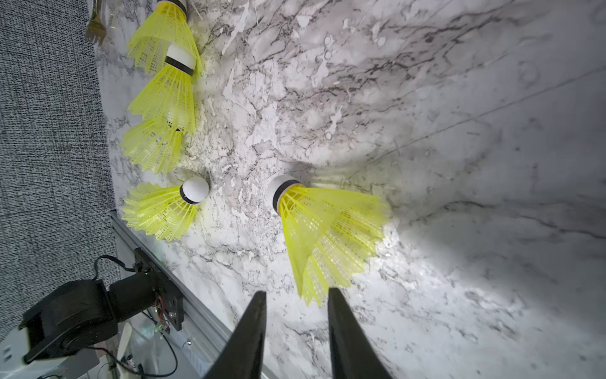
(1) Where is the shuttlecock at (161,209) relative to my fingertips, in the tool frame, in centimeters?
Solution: left by 16.0cm, down by 4.9cm, forward by 14.7cm
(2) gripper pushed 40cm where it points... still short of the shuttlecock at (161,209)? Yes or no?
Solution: no
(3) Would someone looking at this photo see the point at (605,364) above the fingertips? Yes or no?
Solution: no
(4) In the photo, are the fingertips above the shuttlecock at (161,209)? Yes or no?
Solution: no
